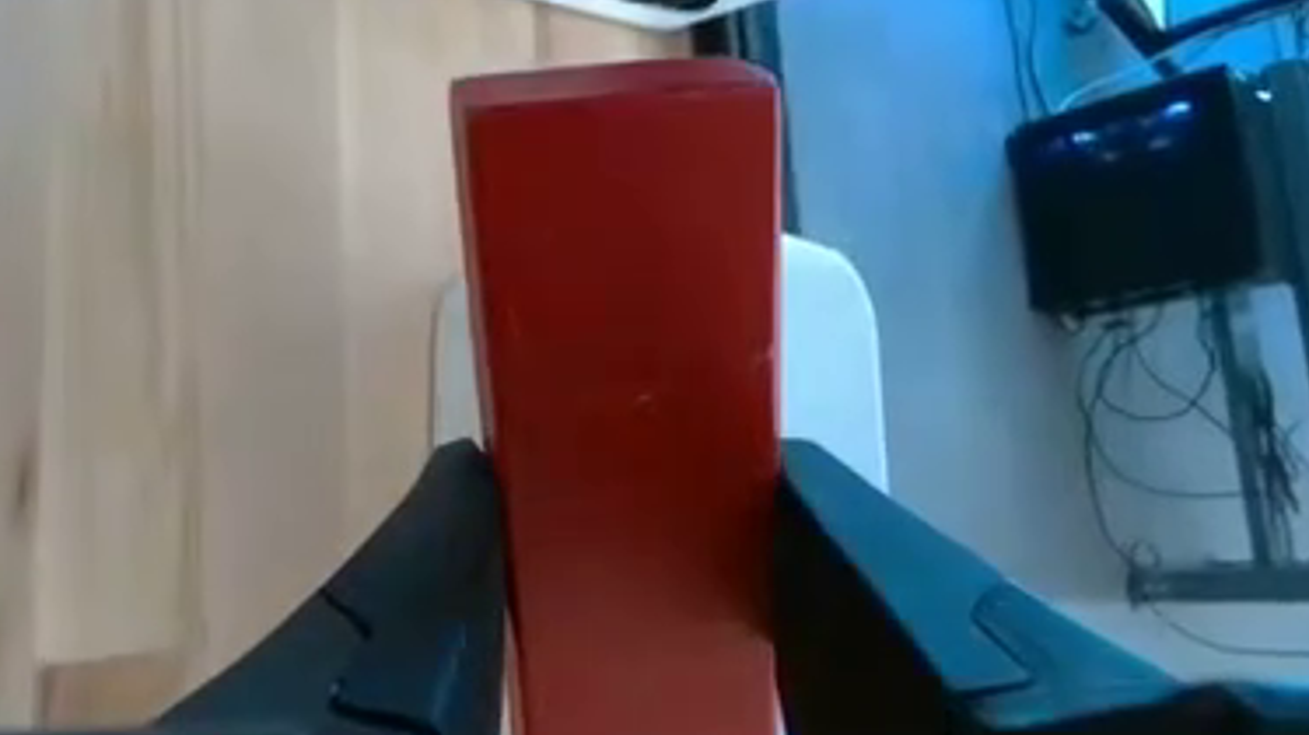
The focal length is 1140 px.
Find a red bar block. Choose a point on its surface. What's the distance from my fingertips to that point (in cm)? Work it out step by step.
Where the fingertips would meet: at (626, 493), depth ≈ 10.9 cm
Red bar block: at (614, 155), depth ≈ 8.6 cm
Forward = object depth - fingertip depth = 8.6 - 10.9 = -2.3 cm
Right of the fingertips ≈ -0.3 cm
Down from the fingertips ≈ -2.9 cm
Total distance = √(forward² + right² + down²) = √((-2.3)² + (-0.3)² + (-2.9)²) = 3.7 cm
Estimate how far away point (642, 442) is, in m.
0.096
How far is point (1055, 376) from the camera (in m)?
2.881
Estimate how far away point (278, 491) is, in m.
0.326
